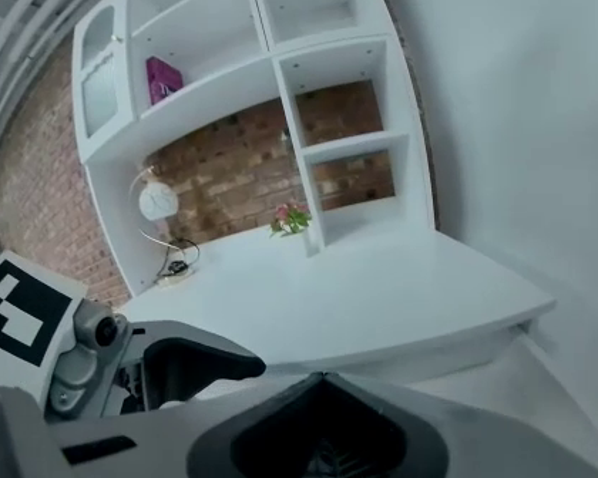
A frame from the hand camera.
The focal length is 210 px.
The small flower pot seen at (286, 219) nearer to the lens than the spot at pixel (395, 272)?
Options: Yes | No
No
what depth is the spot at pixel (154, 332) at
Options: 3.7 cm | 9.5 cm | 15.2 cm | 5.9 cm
15.2 cm
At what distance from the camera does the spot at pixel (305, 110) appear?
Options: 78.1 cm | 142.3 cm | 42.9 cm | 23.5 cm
78.1 cm
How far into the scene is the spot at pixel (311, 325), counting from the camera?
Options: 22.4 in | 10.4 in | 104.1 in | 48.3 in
10.4 in
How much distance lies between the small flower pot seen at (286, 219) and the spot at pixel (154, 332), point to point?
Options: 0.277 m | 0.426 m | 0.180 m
0.426 m
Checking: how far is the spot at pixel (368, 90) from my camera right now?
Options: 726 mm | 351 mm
726 mm
